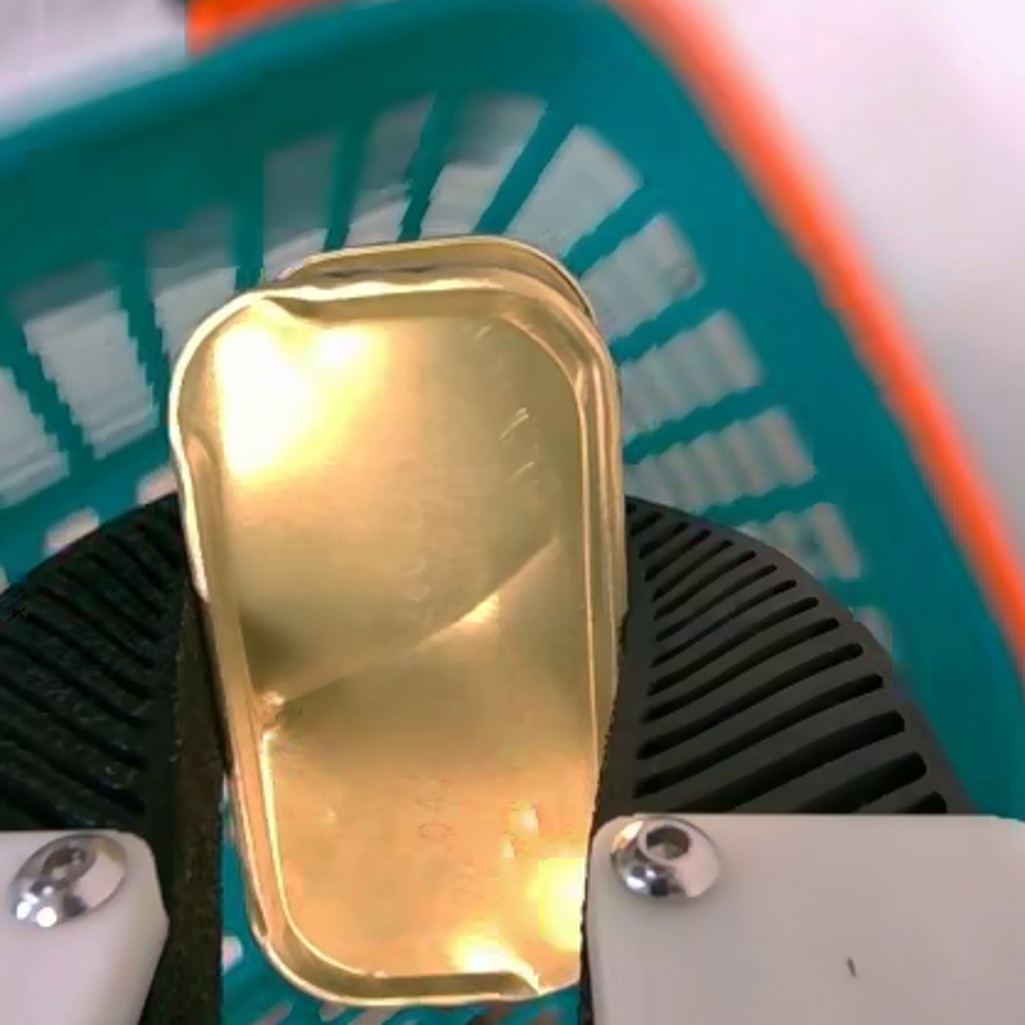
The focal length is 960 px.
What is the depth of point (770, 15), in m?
0.420
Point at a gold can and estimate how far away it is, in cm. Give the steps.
Position in the image: (396, 428)
Edges: (209, 641), (621, 610)
Apparent span = sqrt((621 - 209)^2 + (641 - 610)^2) = 413 px
Physical span: about 4.6 cm
Distance from the camera = focal length * physical span / apparent span = 960 * 4.6 / 413 = 10.7 cm
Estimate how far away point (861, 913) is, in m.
0.063
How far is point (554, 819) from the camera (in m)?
0.112
